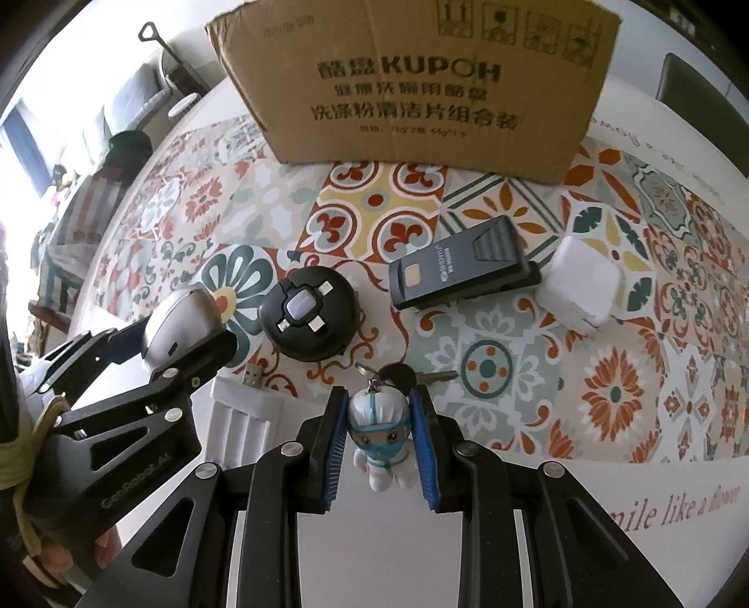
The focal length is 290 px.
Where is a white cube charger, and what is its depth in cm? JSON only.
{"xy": [583, 290], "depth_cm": 12.4}
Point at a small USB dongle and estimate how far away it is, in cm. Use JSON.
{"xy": [253, 374], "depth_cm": 16.6}
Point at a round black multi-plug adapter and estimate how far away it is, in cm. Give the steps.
Location: (308, 318)
Endpoints: (276, 347), (349, 283)
Size in the image = √((349 − 276)² + (347 − 283)²) = 97 px
Real size ≈ 5.2 cm
Depth = focal length × real size ÷ size in the image = 290 × 5.2 ÷ 97 = 15.5 cm
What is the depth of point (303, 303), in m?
0.146
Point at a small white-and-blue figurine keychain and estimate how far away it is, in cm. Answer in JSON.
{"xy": [382, 440], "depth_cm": 9.8}
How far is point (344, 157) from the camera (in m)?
0.197
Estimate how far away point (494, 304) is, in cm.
15.8
